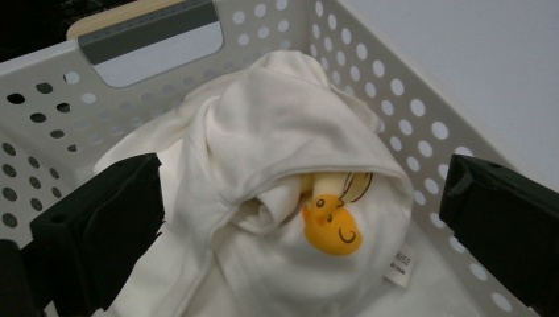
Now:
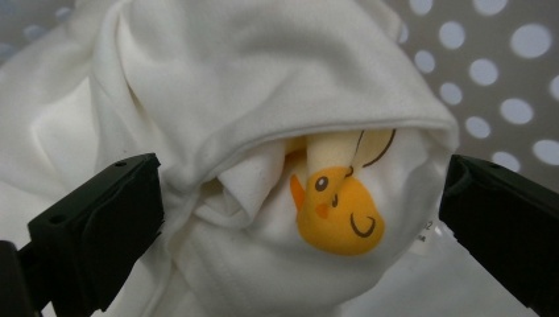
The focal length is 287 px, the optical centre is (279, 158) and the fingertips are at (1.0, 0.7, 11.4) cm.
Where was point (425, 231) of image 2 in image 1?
[404, 266]
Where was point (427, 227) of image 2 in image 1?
[406, 263]
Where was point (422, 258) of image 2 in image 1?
[405, 292]
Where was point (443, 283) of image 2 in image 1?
[423, 316]
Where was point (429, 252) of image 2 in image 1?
[409, 286]
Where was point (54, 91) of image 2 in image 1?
[158, 147]
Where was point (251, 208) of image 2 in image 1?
[275, 216]
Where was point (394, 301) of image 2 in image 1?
out of view
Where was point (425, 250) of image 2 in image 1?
[405, 282]
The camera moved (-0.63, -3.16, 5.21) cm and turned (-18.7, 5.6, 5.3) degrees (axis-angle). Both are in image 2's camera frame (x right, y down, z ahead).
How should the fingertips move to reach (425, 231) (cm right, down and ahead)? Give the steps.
Match in image 1: (404, 266)
Lens distortion: small
Corrected for the turn = (404, 266) rotated by (18.7, -5.6, -5.3) degrees = (370, 156)
Disparity in y = 156 - 231 = -75 px
Pixels from centre = 156 - 158 = -2 px
Depth = (focal length × move down - pixels from centre × move ahead) / disparity = (287 × (-3.16) - (-2) × 5.21) / (-75) = (-906.92 - (-10.42)) / (-75) = -896.5 / (-75) = 12.0 cm
Right of the camera = (x - centre x) × depth / focal length = (425 - 279) × 12.0 / 287 = 6.1 cm
Down from the camera = (y - centre y) × depth / focal length = (231 - 158) × 12.0 / 287 = 3.1 cm
From the fingertips = (right, down, depth) - fingertips = (6.1, 3.1, 12.0) - (1.0, 0.7, 11.4) = (5.1, 2.4, 0.6) cm
Between the fingers? no
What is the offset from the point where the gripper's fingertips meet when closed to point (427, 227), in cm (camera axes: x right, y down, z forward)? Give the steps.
Match in image 1: (406, 263)
Lens distortion: small
Corrected for the turn = (406, 263) rotated by (18.7, -5.6, -5.3) degrees = (372, 153)
Disparity in y = 153 - 227 = -74 px
Pixels from centre = 153 - 158 = -5 px
Depth = (focal length × move down - pixels from centre × move ahead) / disparity = (287 × (-3.16) - (-5) × 5.21) / (-74) = (-906.92 - (-26.05)) / (-74) = -880.87 / (-74) = 11.9 cm
Right of the camera = (x - centre x) × depth / focal length = (427 - 279) × 11.9 / 287 = 6.1 cm
Down from the camera = (y - centre y) × depth / focal length = (227 - 158) × 11.9 / 287 = 2.9 cm
From the fingertips = (right, down, depth) - fingertips = (6.1, 2.9, 11.9) - (1.0, 0.7, 11.4) = (5.1, 2.2, 0.5) cm
Between the fingers? no
